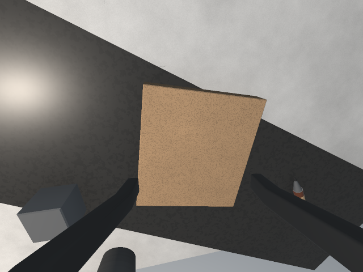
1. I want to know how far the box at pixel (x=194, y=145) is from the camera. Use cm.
That's 18.7 cm.
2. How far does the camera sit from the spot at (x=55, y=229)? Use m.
Around 0.183 m.
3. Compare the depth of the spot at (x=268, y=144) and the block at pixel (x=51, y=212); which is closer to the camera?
The block at pixel (x=51, y=212), by the look of it.
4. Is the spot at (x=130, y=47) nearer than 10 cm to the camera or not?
no
